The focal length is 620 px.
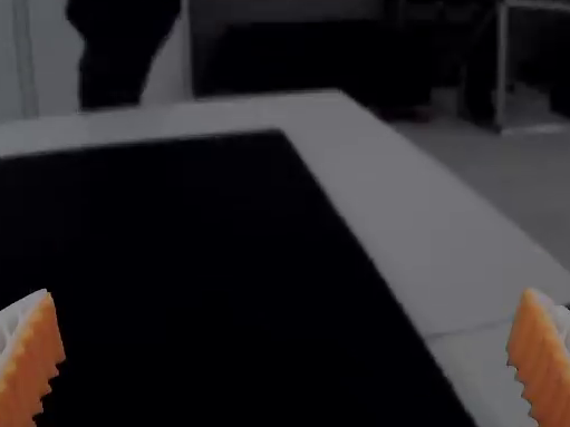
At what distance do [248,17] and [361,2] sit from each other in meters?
0.75

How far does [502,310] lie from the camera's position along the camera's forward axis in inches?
18.55

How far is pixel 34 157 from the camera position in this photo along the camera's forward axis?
77.3 centimetres

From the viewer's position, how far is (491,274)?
52.4cm

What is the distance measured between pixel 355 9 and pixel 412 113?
841 millimetres

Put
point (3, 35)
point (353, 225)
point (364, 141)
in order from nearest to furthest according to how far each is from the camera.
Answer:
point (353, 225) → point (364, 141) → point (3, 35)

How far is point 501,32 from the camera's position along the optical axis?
314.2 cm

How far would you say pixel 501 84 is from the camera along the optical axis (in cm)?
324.5

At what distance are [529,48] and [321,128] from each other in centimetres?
306.1

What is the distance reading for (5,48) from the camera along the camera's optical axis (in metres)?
3.08

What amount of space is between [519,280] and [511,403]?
0.17 meters

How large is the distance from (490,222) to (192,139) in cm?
41.5

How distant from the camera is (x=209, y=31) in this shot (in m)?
3.69

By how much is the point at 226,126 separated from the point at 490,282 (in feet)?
1.68

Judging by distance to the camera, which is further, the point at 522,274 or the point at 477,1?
the point at 477,1

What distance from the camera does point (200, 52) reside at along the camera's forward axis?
3.73 m

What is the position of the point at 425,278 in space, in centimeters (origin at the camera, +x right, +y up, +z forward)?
(12.1, -5.6, 52.0)

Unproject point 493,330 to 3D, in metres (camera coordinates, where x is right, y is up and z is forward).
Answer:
(0.162, -0.091, 0.448)

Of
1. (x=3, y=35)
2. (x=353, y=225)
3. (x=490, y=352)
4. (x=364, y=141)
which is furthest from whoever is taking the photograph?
(x=3, y=35)

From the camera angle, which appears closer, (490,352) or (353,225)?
(490,352)

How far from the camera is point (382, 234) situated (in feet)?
1.95

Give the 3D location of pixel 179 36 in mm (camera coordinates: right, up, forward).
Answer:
(-616, 1035, 3438)

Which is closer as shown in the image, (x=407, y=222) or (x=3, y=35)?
(x=407, y=222)
